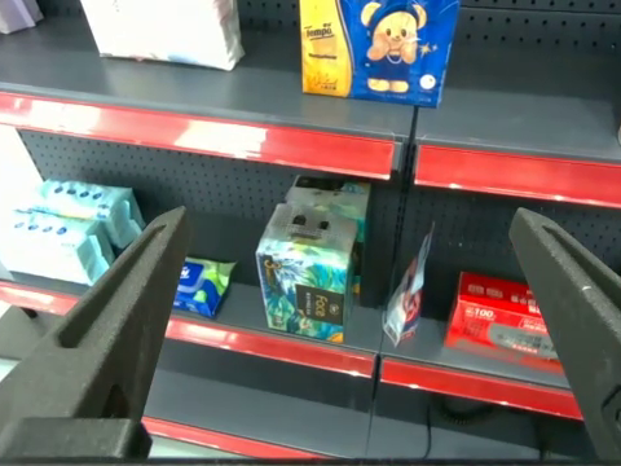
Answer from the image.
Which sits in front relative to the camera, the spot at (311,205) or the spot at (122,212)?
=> The spot at (311,205).
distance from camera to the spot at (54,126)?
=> 530 mm.
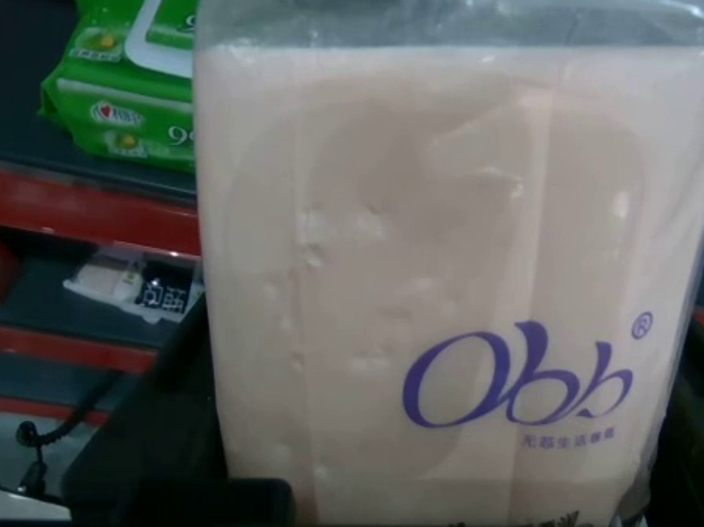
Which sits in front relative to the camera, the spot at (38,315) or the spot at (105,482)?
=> The spot at (105,482).
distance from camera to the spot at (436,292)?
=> 64 mm.
